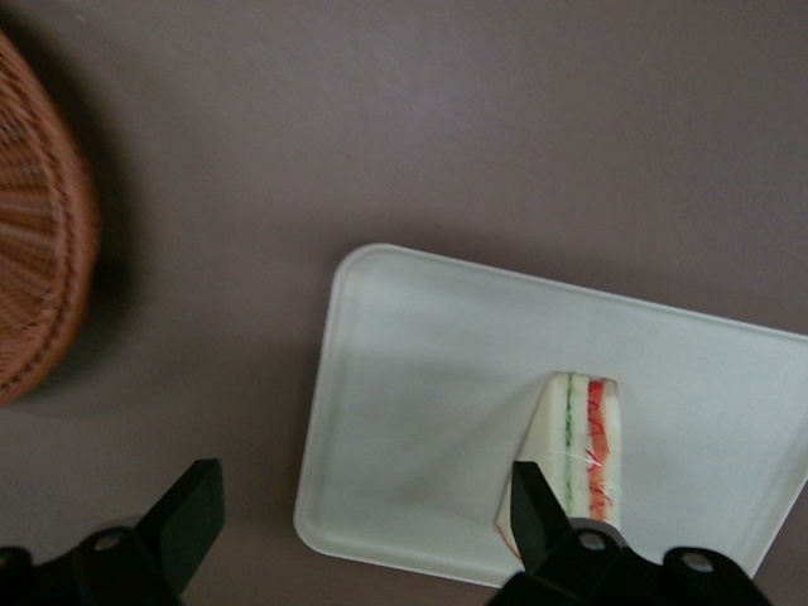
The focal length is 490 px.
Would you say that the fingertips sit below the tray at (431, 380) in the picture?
Yes.

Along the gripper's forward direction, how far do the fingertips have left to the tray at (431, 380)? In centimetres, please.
19.6 cm.

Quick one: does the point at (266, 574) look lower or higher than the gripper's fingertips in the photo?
Lower.

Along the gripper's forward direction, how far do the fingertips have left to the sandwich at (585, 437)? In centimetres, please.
15.9 cm.

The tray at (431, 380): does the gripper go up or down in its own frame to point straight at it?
Down.

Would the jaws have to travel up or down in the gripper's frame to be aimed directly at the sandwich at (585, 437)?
Down.

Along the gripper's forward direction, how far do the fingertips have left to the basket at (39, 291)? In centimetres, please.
18.4 cm.

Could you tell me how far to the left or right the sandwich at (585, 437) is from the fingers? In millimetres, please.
Right: 134 mm.

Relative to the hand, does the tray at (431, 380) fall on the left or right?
Right.

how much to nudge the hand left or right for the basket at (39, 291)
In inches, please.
Left: 9.5 in.

